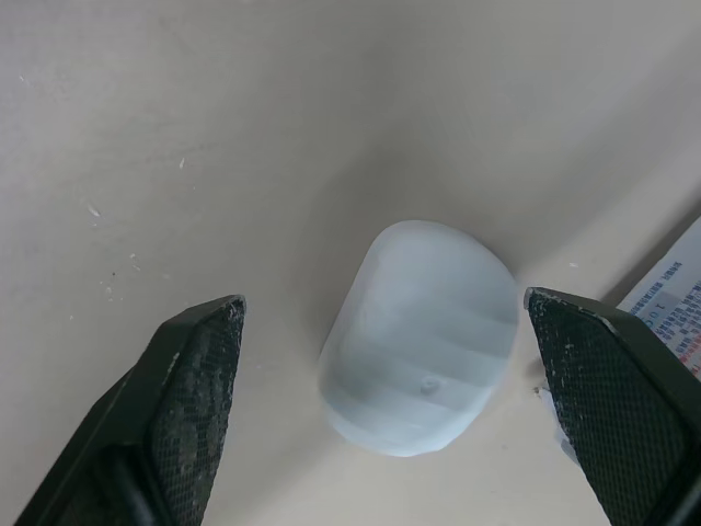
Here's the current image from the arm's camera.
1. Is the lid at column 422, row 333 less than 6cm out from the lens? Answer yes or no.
No
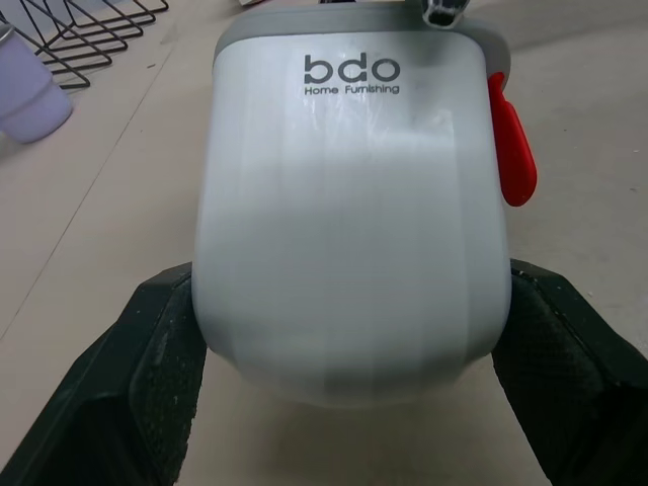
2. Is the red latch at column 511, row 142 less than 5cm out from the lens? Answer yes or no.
No
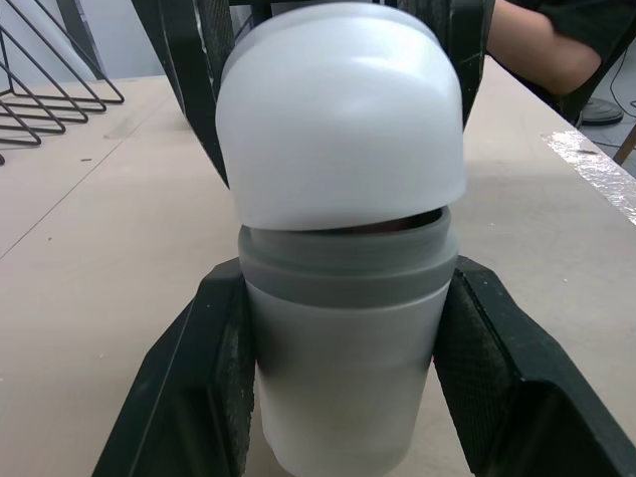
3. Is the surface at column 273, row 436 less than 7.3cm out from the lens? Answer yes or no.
No
